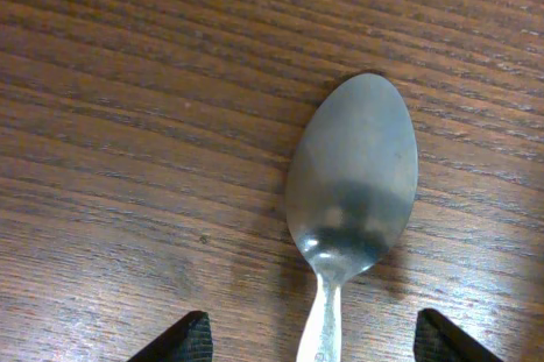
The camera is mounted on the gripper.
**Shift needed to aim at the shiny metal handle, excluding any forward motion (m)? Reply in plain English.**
I'd say 0.002 meters to the right and 0.007 meters down.

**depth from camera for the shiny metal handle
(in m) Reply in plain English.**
About 0.097 meters.

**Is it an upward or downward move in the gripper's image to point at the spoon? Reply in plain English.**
Nudge it up.

